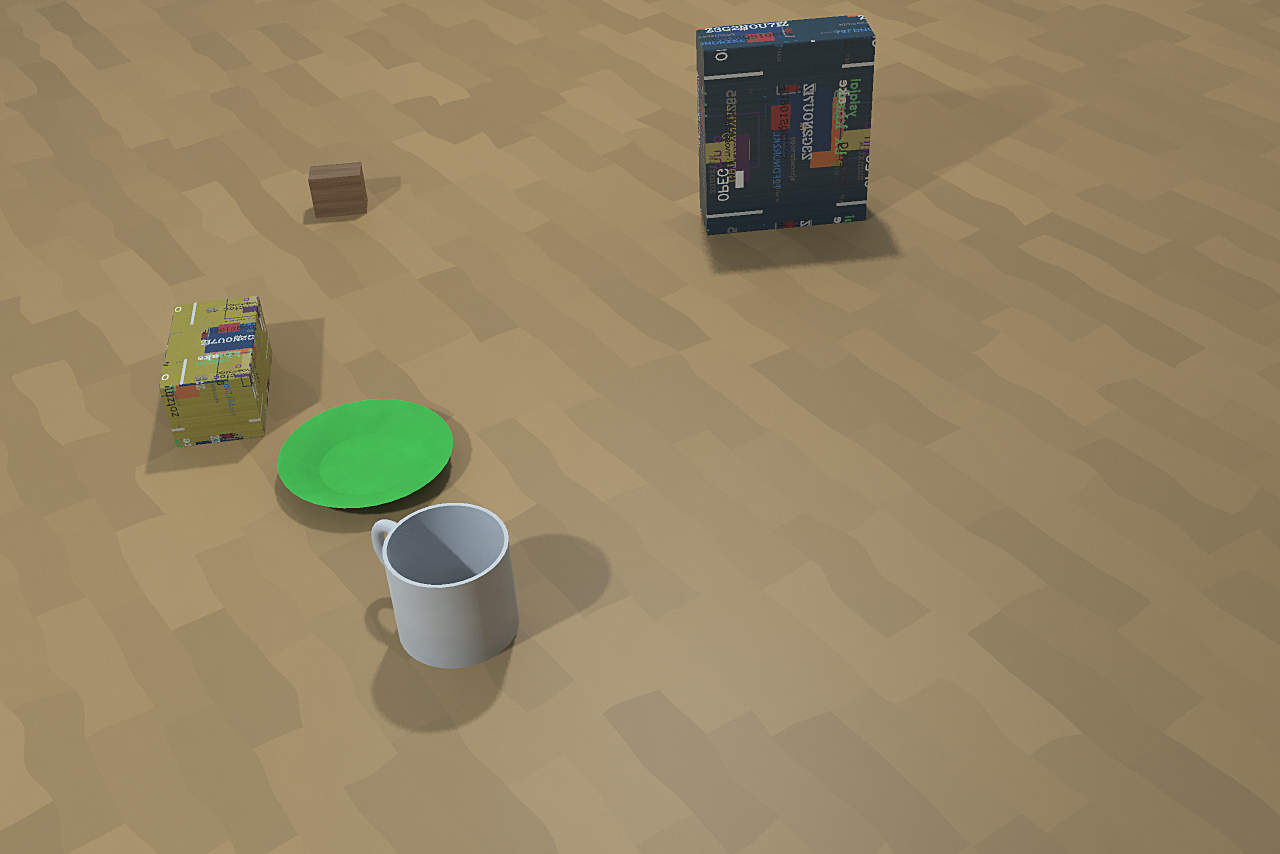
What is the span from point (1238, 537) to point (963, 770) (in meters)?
0.333

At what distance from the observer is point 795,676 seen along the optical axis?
1060 millimetres

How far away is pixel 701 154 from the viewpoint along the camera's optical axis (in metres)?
1.533

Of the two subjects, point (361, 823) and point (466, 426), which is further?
point (466, 426)

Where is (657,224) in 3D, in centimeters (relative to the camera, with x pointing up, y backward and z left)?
(21.6, -157.8, -1.9)

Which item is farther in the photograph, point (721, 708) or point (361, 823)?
point (721, 708)

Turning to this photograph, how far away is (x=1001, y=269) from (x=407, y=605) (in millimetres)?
732

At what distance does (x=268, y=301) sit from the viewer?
1491 mm

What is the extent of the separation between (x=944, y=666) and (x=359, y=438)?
54.6cm

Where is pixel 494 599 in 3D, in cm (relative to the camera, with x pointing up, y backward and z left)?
(-12.4, -106.1, 10.4)

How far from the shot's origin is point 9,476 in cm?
128.5

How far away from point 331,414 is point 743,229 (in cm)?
49.5

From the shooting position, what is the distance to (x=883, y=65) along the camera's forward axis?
6.130 feet

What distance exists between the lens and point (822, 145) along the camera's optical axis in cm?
150.5

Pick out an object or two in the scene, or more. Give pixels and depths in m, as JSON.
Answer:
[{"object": "plate", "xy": [365, 453], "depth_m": 1.281}, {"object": "box", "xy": [217, 371], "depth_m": 1.281}]

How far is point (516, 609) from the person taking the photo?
1.103 meters

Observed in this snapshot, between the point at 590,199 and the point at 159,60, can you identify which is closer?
the point at 590,199

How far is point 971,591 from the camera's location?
112.0 centimetres
